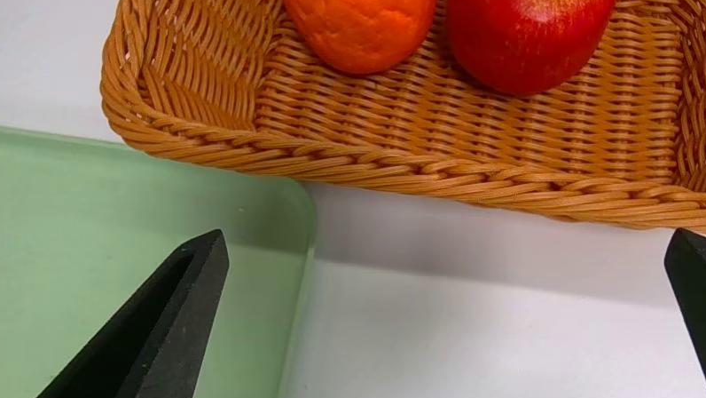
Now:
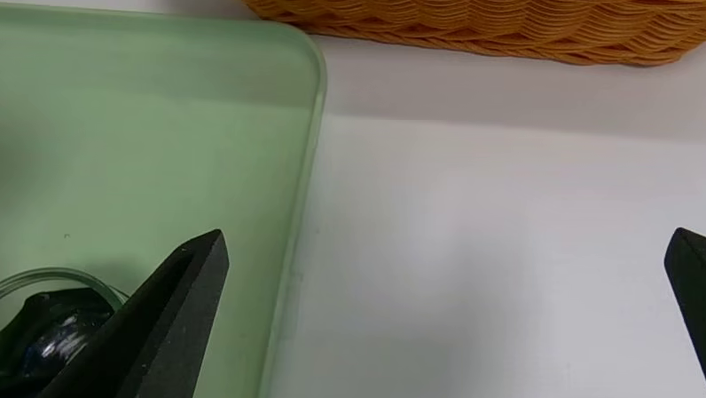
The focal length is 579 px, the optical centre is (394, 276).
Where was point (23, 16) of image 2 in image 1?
[14, 140]
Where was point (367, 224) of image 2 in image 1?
[356, 380]
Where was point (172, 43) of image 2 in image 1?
[165, 176]
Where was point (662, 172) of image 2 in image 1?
[642, 335]
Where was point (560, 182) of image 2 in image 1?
[544, 342]
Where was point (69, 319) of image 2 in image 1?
out of view
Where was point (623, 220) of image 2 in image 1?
[604, 385]
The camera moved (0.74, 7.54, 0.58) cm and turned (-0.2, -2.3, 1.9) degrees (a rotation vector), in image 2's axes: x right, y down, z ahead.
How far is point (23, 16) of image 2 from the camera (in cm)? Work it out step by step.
In image 1: (14, 140)
Lens distortion: small
With the camera's turn undone = (14, 140) rotated by (0.2, 2.3, -1.9) degrees = (42, 153)
Disparity in y = 153 - 16 = 137 px
Pixels from centre = 153 - 276 = -123 px
Depth = (focal length · move down - pixels from centre · move ahead) / disparity = (579 · 7.54 - (-123) · 0.58) / 137 = (4365.66 - (-71.34)) / 137 = 4437 / 137 = 32.4 cm
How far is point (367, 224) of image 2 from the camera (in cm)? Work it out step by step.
In image 1: (356, 380)
Lens distortion: small
With the camera's turn undone = (356, 380) rotated by (0.2, 2.3, -1.9) degrees = (383, 379)
Disparity in y = 379 - 224 = 155 px
Pixels from centre = 379 - 276 = 103 px
Depth = (focal length · move down - pixels from centre · move ahead) / disparity = (579 · 7.54 - 103 · 0.58) / 155 = (4365.66 - 59.74) / 155 = 4305.92 / 155 = 27.8 cm
